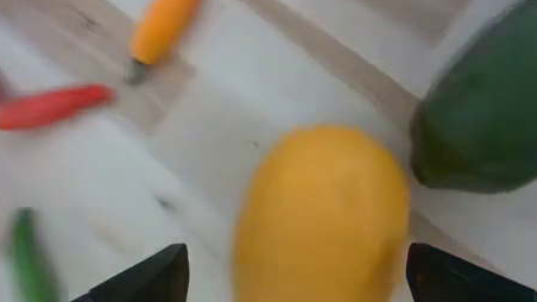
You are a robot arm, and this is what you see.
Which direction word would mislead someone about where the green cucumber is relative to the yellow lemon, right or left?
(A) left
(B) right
A
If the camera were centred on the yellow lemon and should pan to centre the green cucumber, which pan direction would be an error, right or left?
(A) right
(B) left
B
